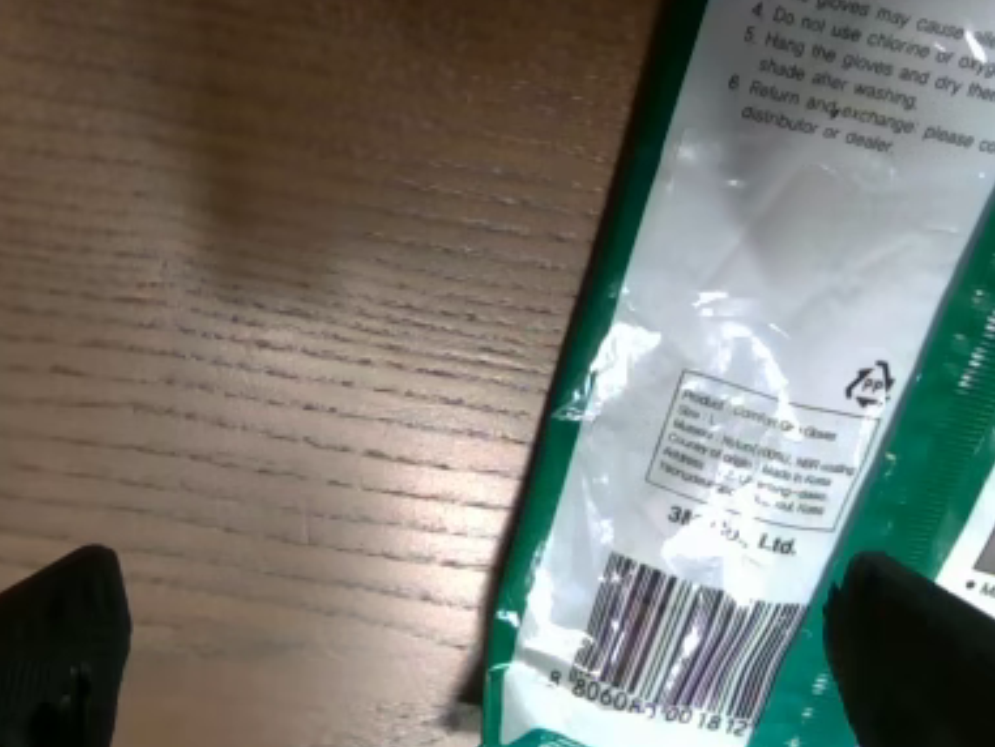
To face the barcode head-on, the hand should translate 2 inches right and 2 inches down.
